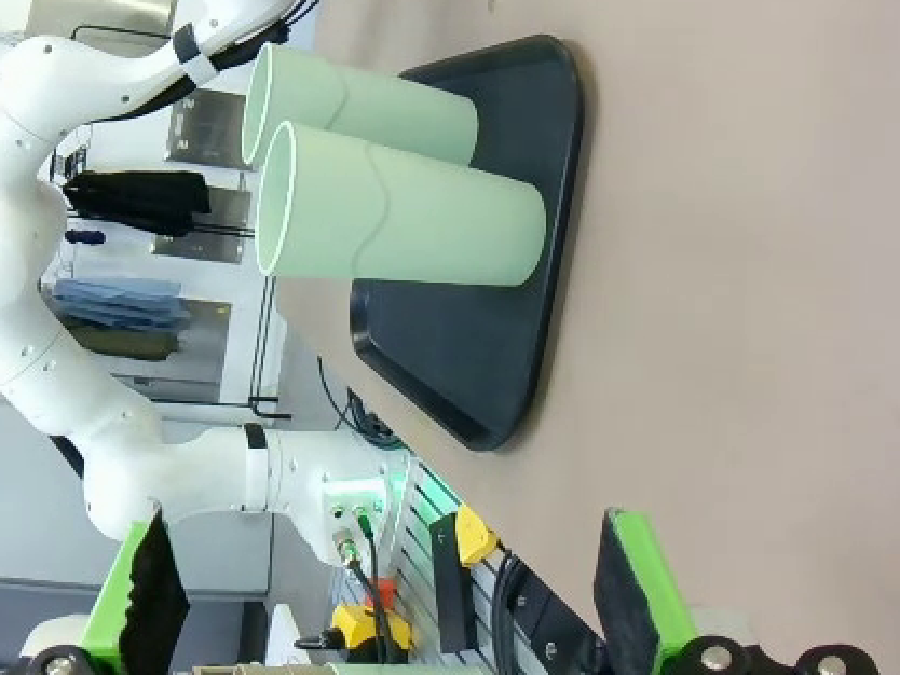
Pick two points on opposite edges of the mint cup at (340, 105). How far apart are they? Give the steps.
Actual size ≈ 16.7 cm
Opposite edges: (244, 105), (473, 105)
Size in pixels = 473 - 244 = 229 px
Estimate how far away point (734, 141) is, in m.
0.312
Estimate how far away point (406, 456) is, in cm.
95.7
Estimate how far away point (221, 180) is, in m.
4.177
